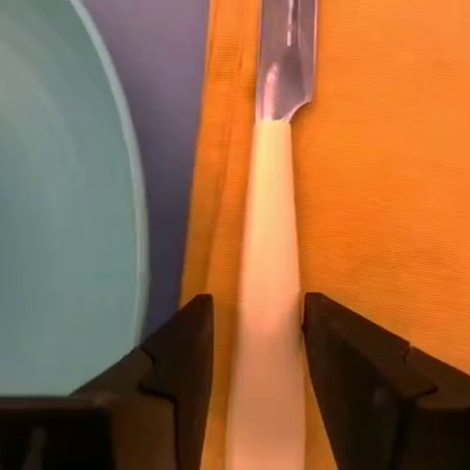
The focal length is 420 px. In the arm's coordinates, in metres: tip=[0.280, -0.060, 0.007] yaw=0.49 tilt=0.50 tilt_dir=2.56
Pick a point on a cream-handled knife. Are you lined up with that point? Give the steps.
Cream-handled knife: at (266, 248)
Where the gripper would land: (258, 307)
Offset right in the picture ≈ 0.001 m
Offset up in the picture ≈ 0.015 m
Picture right, in the arm's axes = (cos(yaw), sin(yaw)) = (cos(0.49), sin(0.49)) = (0.882, 0.471)
Picture up, in the arm's axes = (-sin(yaw), cos(yaw)) = (-0.471, 0.882)
Move = offset right × picture right + offset up × picture up = 0.001 × (0.882, 0.471) + 0.015 × (-0.471, 0.882) = (-0.006, 0.014) m
Target = tip + move = (0.280, -0.060) + (-0.006, 0.014) = (0.274, -0.046) m
Distance to move = √((-0.006)² + 0.014²) = 0.015 m
Lined up (within 0.02 m)? 0.015 < 0.02, so yes
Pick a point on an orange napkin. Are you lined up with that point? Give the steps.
Orange napkin: at (449, 196)
Where the gripper would land: (258, 307)
Offset right in the picture ≈ 0.049 m
Offset up in the picture ≈ 0.030 m
Picture right, in the arm's axes = (cos(yaw), sin(yaw)) = (cos(0.49), sin(0.49)) = (0.882, 0.471)
Picture up, in the arm's axes = (-sin(yaw), cos(yaw)) = (-0.471, 0.882)
Move = offset right × picture right + offset up × picture up = 0.049 × (0.882, 0.471) + 0.030 × (-0.471, 0.882) = (0.029, 0.050) m
Target = tip + move = (0.280, -0.060) + (0.029, 0.050) = (0.309, -0.010) m
Distance to move = √(0.029² + 0.050²) = 0.058 m
Lined up (within 0.02 m)? 0.058 ≥ 0.02, so no
